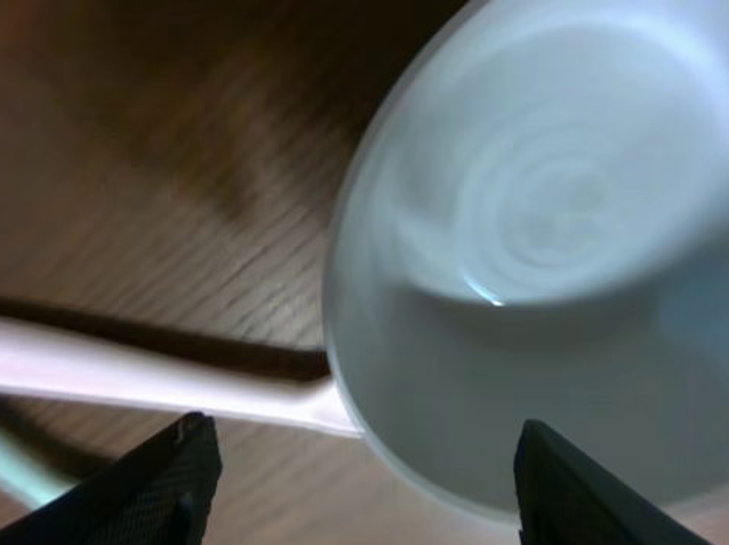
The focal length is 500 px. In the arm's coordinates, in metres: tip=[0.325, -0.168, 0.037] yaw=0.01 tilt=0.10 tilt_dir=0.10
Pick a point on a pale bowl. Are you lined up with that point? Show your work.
Pale bowl: at (566, 230)
Spot straight below the gripper: (350, 382)
Error right in the image ~ 0.057 m
Error up in the image ~ 0.028 m
Image right, in the arm's axes = (cos(yaw), sin(yaw)) = (cos(0.01), sin(0.01)) = (1.000, 0.010)
Image up, in the arm's axes = (-sin(yaw), cos(yaw)) = (-0.010, 1.000)
Move = error right * image right + error up * image up = 0.057 * (1.000, 0.010) + 0.028 * (-0.010, 1.000) = (0.057, 0.029) m
New position = tip + move = (0.325, -0.168) + (0.057, 0.029) = (0.382, -0.139) m
Length of the move = sqrt(0.057**2 + 0.029**2) = 0.064 m
Lined up (within 0.02 m)? 0.064 >= 0.02, so no
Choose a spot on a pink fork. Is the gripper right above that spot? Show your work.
Pink fork: at (102, 370)
Spot straight below the gripper: (350, 382)
Error right in the image ~ -0.068 m
Error up in the image ~ -0.011 m, after correcting for the viewing angle (in raw pixels, the point is above the landing spot)
Image right, in the arm's axes = (cos(yaw), sin(yaw)) = (cos(0.01), sin(0.01)) = (1.000, 0.010)
Image up, in the arm's axes = (-sin(yaw), cos(yaw)) = (-0.010, 1.000)
Move = error right * image right + error up * image up = -0.068 * (1.000, 0.010) + (-0.011) * (-0.010, 1.000) = (-0.068, -0.012) m
New position = tip + move = (0.325, -0.168) + (-0.068, -0.012) = (0.257, -0.180) m
Length of the move = sqrt((-0.068)**2 + (-0.012)**2) = 0.069 m
Lined up (within 0.02 m)? 0.069 >= 0.02, so no
